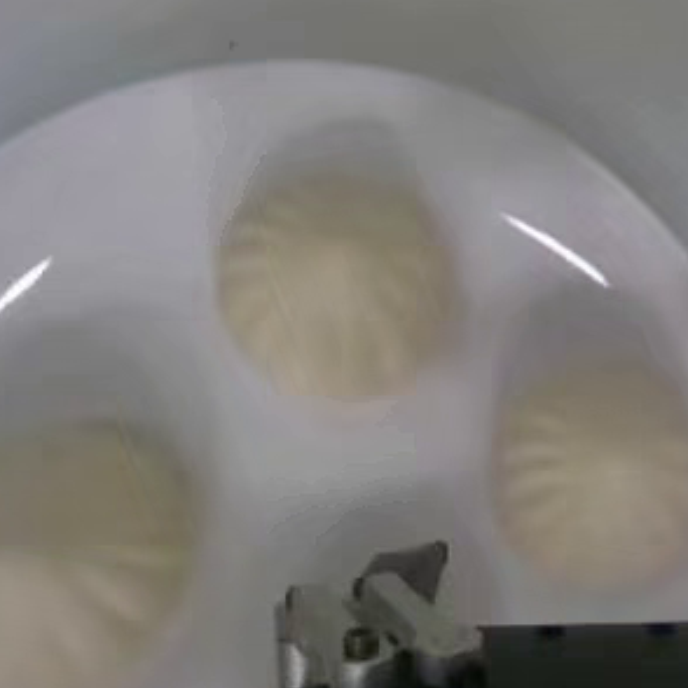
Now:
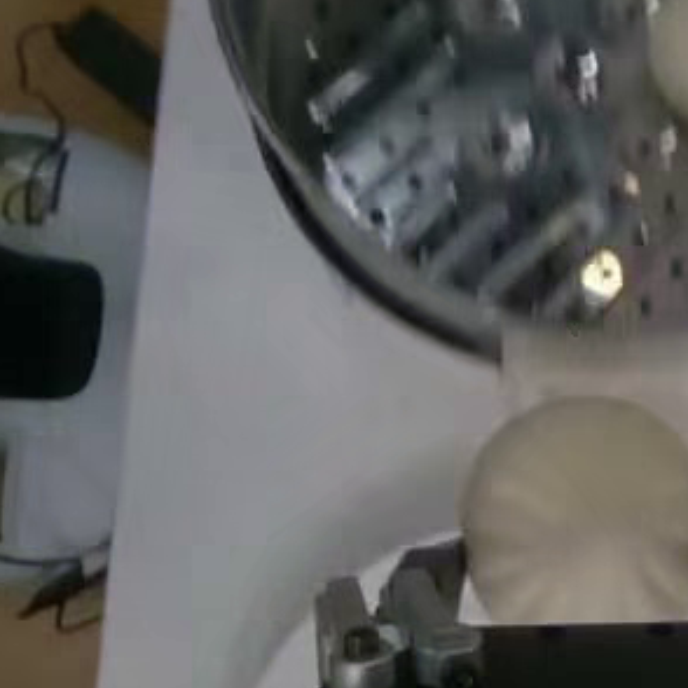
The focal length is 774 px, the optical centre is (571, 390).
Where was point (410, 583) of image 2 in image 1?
on the gripper
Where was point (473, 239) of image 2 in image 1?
out of view
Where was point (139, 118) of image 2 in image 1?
out of view
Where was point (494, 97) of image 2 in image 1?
out of view
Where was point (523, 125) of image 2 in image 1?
out of view
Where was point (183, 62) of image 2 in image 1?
out of view
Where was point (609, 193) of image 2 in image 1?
out of view
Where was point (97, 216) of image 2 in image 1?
out of view
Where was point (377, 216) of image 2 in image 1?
out of view
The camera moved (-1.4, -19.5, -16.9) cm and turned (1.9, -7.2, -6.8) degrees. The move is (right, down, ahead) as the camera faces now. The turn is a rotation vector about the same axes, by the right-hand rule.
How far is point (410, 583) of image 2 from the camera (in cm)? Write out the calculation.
In image 1: it moves with the camera, so can't triangulate
Depth by eye ≈ 18.0 cm
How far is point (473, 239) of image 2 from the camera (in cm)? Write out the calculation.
In image 1: out of view, so can't triangulate
Depth by eye ≈ 35.4 cm
